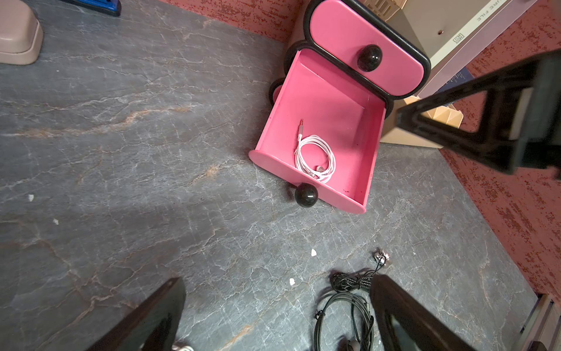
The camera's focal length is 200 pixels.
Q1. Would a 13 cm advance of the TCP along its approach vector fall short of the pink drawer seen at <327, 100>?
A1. yes

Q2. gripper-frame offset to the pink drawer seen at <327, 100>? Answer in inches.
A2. right by 3.2 in / up by 1.7 in / forward by 11.1 in

